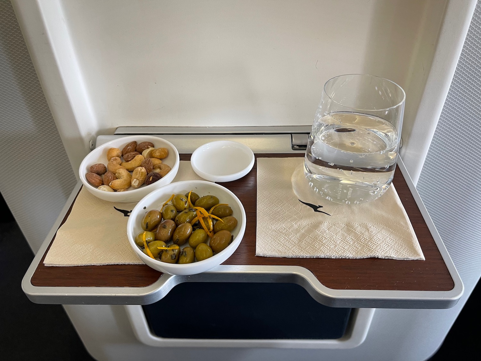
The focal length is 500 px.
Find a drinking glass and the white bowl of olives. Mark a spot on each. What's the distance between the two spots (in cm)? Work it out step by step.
Drinking glass: at (355, 138), depth ≈ 43.7 cm
White bowl of olives: at (186, 227), depth ≈ 40.2 cm
Offset in the image plane ≈ 16.0 cm
Depth offset = 43.7 − 40.2 = 3.5 cm
Distance = √(offset in the image plane² + depth offset²) = √(16.0² + 3.5²) = 16.4 cm
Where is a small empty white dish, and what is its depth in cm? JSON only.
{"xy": [222, 160], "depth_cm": 49.6}
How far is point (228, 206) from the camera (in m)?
0.422
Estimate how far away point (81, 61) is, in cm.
49.3
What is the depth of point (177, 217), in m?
0.412
